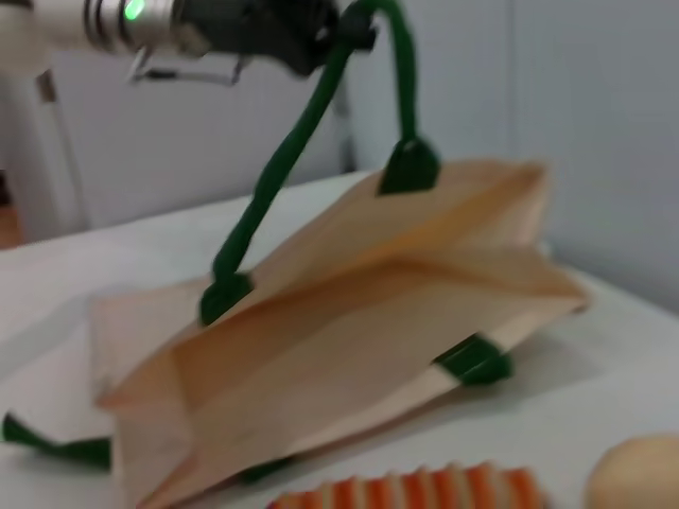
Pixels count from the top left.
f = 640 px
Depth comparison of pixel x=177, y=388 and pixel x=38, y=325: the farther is pixel x=38, y=325.
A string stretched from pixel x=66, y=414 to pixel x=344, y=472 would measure 21.3 centimetres.
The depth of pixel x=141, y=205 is 87.2 centimetres.
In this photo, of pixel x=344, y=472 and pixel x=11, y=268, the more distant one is pixel x=11, y=268.
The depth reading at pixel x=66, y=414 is 45.2 centimetres.
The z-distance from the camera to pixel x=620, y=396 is 40.5 centimetres.
